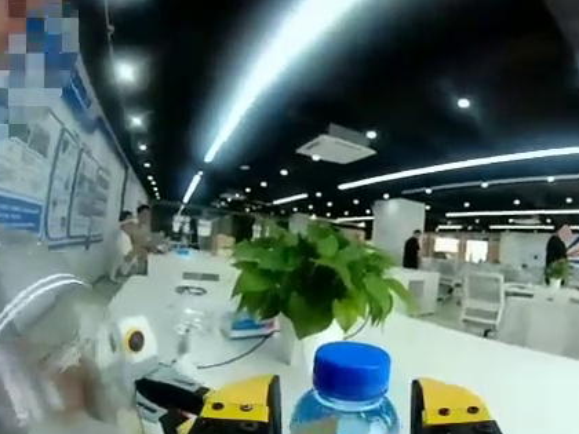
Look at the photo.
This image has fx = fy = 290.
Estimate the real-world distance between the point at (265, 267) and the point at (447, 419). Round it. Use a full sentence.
The point at (447, 419) lies at a distance from the point at (265, 267) of about 46 cm.
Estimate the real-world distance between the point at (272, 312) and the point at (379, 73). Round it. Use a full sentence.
The point at (379, 73) lies at a distance from the point at (272, 312) of about 271 cm.
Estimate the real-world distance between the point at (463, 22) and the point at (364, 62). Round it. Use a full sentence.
The point at (364, 62) lies at a distance from the point at (463, 22) of about 104 cm.
